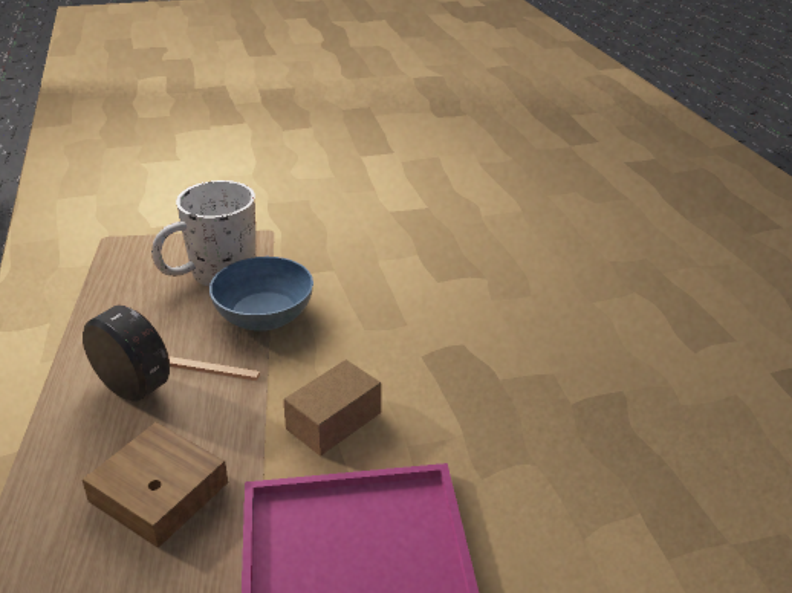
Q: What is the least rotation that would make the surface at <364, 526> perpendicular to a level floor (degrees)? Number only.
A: 90
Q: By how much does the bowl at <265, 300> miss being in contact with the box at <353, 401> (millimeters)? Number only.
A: 92
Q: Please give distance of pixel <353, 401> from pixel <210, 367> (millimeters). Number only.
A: 165
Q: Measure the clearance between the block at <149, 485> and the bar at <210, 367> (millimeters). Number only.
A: 94
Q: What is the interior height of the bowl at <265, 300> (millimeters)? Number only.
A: 34
